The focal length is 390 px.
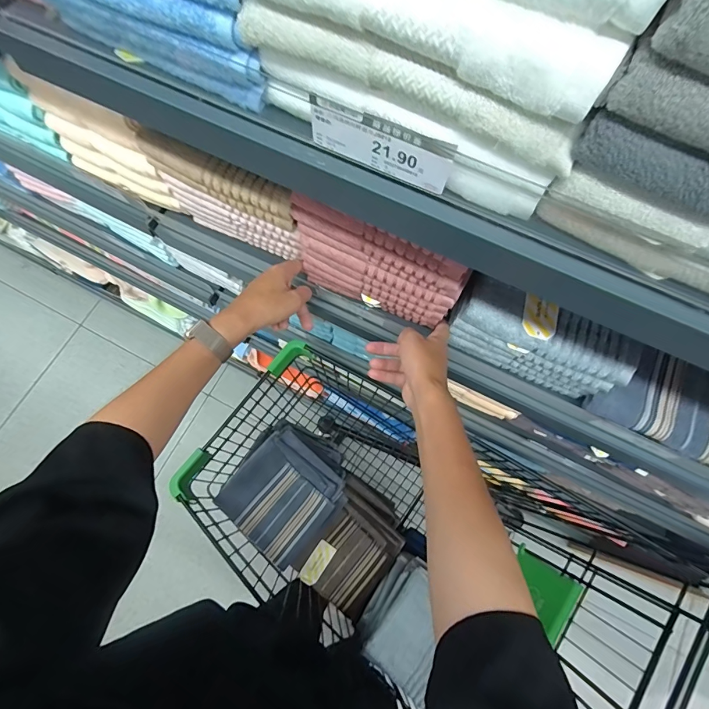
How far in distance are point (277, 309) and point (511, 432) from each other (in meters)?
0.561

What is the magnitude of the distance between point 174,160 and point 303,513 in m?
0.642

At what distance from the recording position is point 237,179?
1.370 ft

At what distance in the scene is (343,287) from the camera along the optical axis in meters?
0.511

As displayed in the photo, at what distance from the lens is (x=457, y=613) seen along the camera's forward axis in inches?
10.38

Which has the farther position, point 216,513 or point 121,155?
point 216,513

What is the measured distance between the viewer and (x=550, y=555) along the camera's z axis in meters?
0.773

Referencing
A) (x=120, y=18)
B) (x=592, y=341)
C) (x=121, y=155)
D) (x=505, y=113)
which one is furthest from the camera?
(x=121, y=155)

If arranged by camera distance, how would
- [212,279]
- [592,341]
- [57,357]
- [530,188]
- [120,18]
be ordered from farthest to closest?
[57,357] > [212,279] > [592,341] > [120,18] > [530,188]

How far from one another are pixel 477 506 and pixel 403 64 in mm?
297

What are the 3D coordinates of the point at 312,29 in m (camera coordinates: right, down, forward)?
(-0.023, -0.179, 0.214)

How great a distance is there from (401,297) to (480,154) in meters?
0.236

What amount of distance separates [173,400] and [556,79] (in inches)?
15.83

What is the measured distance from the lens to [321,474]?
80.5cm

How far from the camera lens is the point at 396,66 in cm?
20.9

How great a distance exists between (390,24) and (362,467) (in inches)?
37.34

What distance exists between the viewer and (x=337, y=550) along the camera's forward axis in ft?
2.733

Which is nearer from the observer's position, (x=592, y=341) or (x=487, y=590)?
(x=487, y=590)

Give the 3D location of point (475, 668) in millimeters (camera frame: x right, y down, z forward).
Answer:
(73, 188, 231)

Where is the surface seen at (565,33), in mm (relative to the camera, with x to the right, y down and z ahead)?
(91, -138, 166)

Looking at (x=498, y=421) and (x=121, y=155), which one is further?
(x=498, y=421)

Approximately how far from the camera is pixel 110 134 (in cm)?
46.6

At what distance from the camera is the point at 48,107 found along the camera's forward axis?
0.487 m
